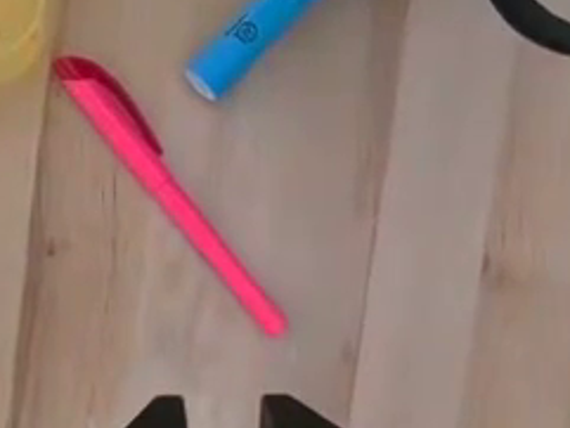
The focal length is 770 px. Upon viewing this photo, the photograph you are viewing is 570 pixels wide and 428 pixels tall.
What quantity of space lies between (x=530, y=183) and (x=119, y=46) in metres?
0.177

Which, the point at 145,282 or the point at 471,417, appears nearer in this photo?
the point at 145,282

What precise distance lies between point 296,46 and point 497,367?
0.512 ft

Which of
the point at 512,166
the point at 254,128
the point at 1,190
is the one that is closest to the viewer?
the point at 1,190

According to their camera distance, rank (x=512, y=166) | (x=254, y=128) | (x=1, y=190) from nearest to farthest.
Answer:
(x=1, y=190)
(x=254, y=128)
(x=512, y=166)

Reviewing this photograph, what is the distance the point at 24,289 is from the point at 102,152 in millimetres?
63

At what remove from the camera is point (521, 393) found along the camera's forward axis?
13.11 inches

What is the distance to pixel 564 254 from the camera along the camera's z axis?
340mm

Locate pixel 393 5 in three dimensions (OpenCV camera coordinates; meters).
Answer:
(0.041, -0.082, 0.330)

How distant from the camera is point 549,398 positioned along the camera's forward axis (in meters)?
0.336

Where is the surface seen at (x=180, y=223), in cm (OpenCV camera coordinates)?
(-4.1, 0.4, 29.8)

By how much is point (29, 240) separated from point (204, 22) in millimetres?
111

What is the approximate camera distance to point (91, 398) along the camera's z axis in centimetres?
29.3

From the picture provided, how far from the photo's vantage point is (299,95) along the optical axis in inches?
12.56

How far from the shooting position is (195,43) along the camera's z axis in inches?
12.25

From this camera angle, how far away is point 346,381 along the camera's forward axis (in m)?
0.317

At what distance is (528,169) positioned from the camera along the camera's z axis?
33.9 centimetres

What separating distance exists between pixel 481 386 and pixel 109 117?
18.8cm

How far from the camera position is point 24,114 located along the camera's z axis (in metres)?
0.295

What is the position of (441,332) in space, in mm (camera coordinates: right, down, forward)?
(63, 50, 327)

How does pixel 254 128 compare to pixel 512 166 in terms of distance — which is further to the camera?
pixel 512 166

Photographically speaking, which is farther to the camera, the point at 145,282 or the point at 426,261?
the point at 426,261

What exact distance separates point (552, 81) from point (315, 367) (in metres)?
0.153
